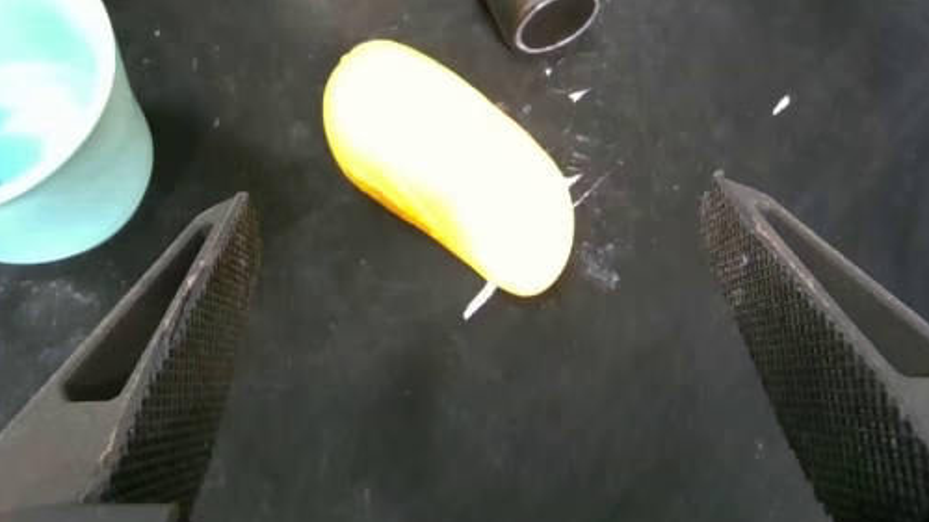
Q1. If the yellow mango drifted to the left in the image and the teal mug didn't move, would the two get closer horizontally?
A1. Yes.

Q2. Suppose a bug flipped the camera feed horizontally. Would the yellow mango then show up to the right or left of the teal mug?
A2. Left.

